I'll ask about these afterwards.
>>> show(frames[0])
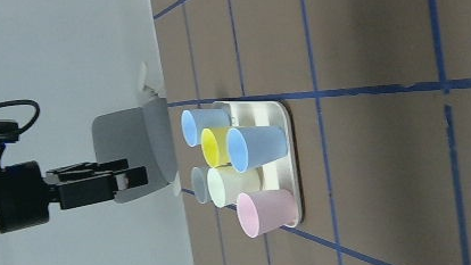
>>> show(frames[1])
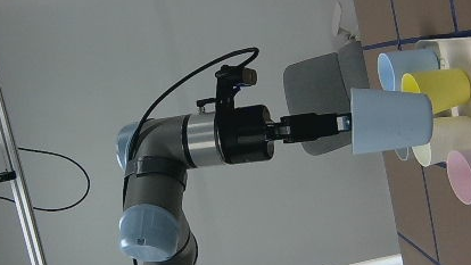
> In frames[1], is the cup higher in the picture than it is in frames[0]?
Yes.
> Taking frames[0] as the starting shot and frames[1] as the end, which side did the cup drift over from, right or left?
Left.
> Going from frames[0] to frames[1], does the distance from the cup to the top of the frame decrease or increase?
Decrease.
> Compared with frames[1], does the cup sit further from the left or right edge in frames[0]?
Right.
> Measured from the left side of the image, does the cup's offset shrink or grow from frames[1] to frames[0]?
Shrink.
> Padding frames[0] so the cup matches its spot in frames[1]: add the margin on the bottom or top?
Bottom.
